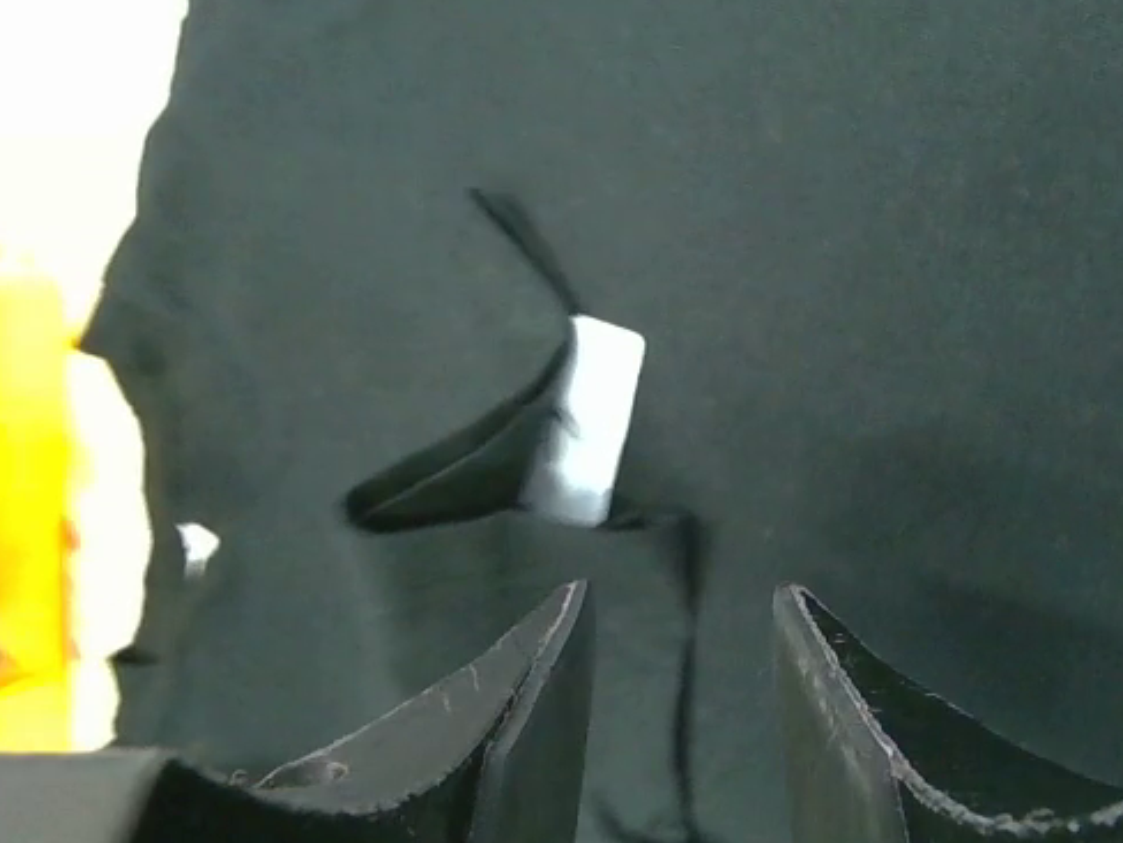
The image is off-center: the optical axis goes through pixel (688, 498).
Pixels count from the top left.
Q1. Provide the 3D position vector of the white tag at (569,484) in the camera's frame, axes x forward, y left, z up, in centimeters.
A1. (21.3, 2.8, 0.3)

